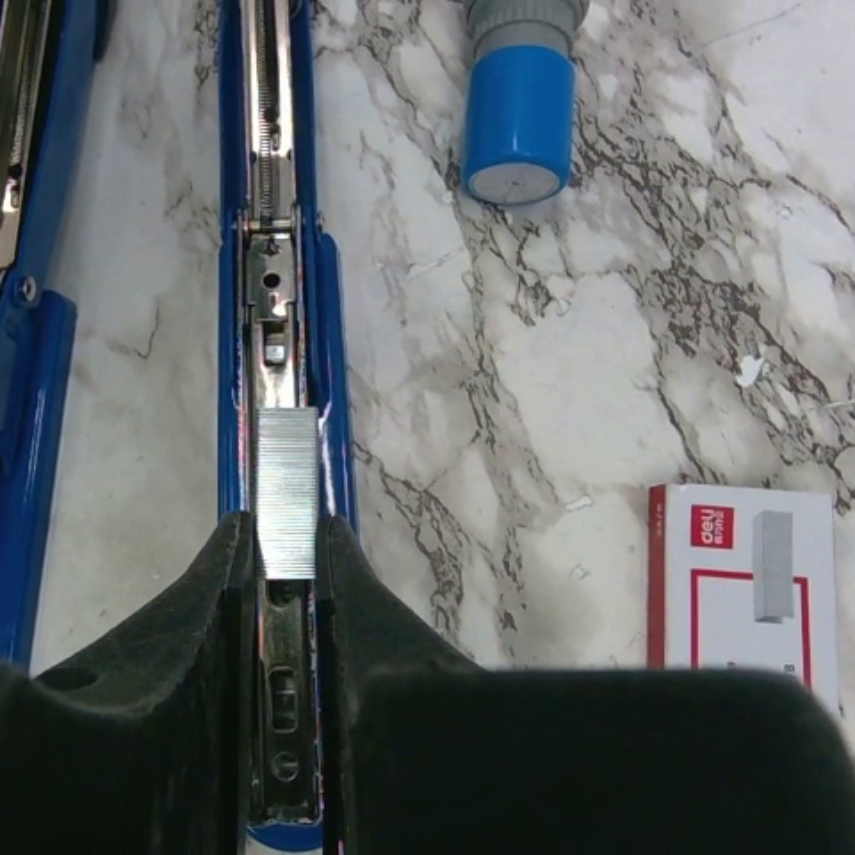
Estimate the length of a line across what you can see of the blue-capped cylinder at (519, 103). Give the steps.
Physical size: about 2.6 cm
Opposite edges: (467, 102), (572, 104)
Size in the image = sqrt((572 - 467)^2 + (104 - 102)^2) = 105 px
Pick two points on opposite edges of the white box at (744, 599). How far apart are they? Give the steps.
Physical size: about 4.2 cm
Opposite edges: (649, 598), (836, 601)
Size in the image = sqrt((836 - 649)^2 + (601 - 598)^2) = 187 px
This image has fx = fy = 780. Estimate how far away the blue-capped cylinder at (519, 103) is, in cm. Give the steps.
Distance = focal length * physical size / size in the image = 780 * 2.6 / 105 = 19.3 cm
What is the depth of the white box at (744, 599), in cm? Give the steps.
Distance = focal length * physical size / size in the image = 780 * 4.2 / 187 = 17.5 cm
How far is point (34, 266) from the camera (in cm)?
19.6
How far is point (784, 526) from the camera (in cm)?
18.1
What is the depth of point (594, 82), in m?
0.217
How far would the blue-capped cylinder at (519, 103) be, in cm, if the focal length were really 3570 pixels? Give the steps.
Distance = focal length * physical size / size in the image = 3570 * 2.6 / 105 = 88.4 cm
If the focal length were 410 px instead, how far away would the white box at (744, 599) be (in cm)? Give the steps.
Distance = focal length * physical size / size in the image = 410 * 4.2 / 187 = 9.2 cm
